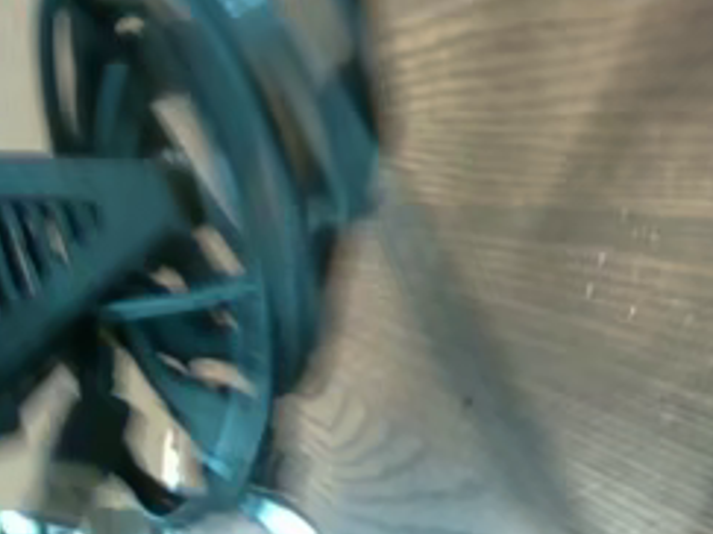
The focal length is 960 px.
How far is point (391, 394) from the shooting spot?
0.39 m

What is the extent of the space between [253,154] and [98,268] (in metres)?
0.04

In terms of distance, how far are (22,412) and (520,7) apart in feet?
0.62

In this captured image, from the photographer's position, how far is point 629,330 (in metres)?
0.24

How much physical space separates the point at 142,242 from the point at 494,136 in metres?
0.15

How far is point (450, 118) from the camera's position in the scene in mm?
343

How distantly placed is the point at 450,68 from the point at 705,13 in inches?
5.26

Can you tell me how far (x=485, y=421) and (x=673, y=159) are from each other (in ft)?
0.40

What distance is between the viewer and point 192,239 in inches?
7.64

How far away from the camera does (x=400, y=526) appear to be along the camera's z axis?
15.16 inches

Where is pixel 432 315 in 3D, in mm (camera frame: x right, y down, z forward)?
(29, 19, 355)

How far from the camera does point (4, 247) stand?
0.626 ft

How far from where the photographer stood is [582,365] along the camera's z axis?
0.862ft

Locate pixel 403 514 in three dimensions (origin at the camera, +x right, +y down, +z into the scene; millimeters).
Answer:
(19, 101, 382)

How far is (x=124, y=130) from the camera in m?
0.21

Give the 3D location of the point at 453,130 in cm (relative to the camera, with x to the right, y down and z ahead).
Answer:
(3.4, -4.7, 34.1)

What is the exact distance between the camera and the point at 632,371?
0.790 feet
